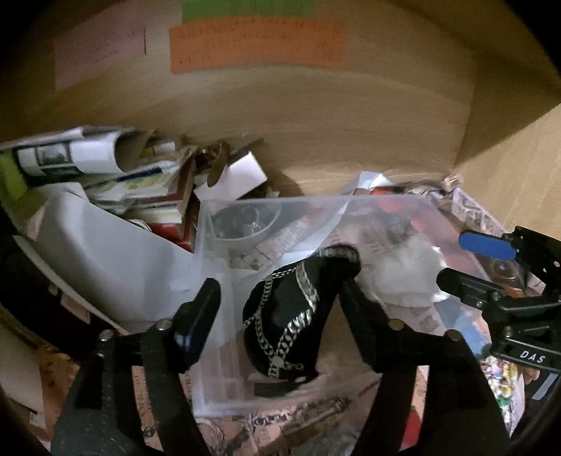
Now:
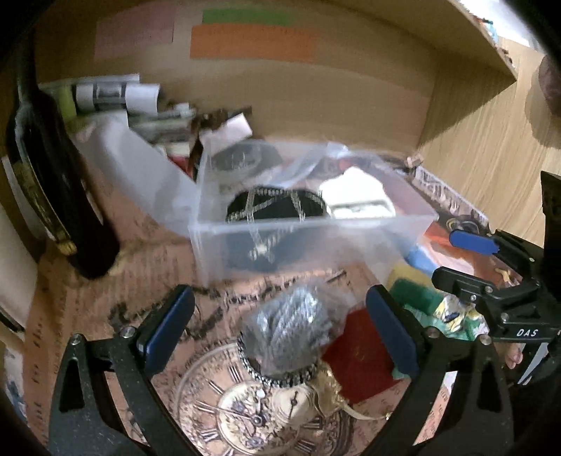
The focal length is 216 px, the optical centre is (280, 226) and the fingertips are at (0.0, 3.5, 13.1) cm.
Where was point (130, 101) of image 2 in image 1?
[82, 164]
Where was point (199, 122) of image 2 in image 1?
[193, 163]
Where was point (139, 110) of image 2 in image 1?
[100, 172]
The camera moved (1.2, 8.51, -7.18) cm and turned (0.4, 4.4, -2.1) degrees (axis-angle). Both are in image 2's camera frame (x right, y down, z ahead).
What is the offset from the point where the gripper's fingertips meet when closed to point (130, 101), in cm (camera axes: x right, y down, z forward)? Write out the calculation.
Match in image 1: (82, 164)
Lens distortion: too large to triangulate
Estimated depth ~ 16.2 cm
Right of the camera ~ -16.4 cm
Down from the camera ~ -13.7 cm
From the fingertips = (right, down, depth) - fingertips = (-16.4, -13.7, 16.2) - (0.0, 3.5, 13.1) = (-16.4, -17.2, 3.1) cm
Would closing now pinch that exact spot? no
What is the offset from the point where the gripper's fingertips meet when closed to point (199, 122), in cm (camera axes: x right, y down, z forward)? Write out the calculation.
Match in image 1: (193, 163)
Lens distortion: too large to triangulate
Estimated depth ~ 26.0 cm
Right of the camera ~ -11.3 cm
Down from the camera ~ -14.4 cm
From the fingertips = (right, down, depth) - fingertips = (-11.3, -14.4, 26.0) - (0.0, 3.5, 13.1) = (-11.3, -17.9, 12.9) cm
Would closing now pinch that exact spot? no
